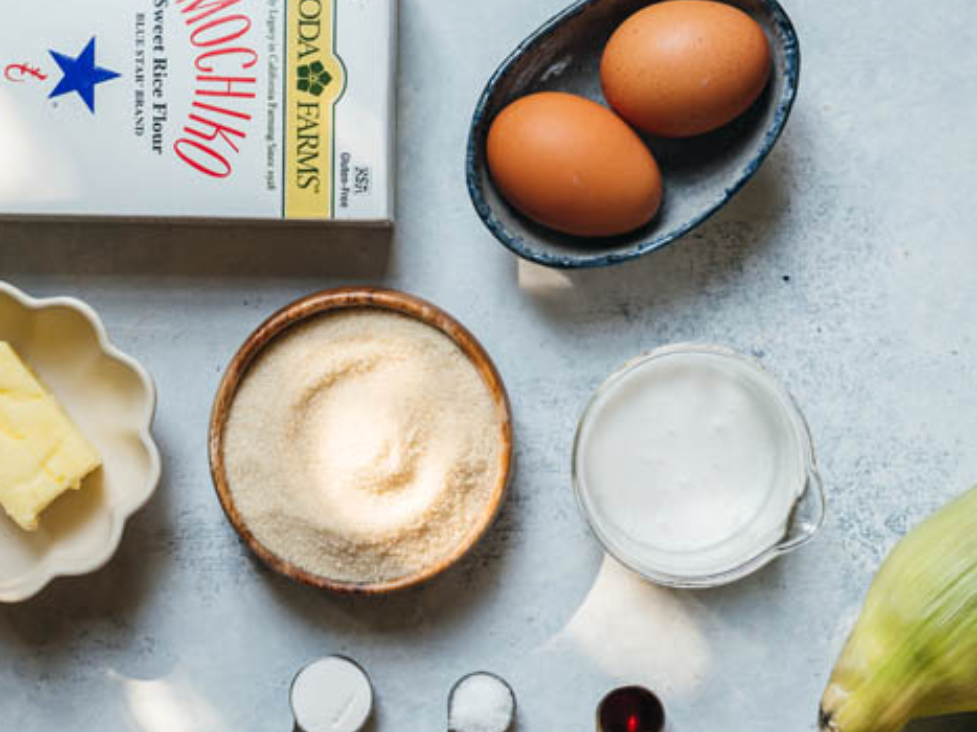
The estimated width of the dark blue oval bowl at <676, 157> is 80 mm.
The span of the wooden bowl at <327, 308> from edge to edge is 96 mm.
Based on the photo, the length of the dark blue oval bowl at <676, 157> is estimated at 116 mm.
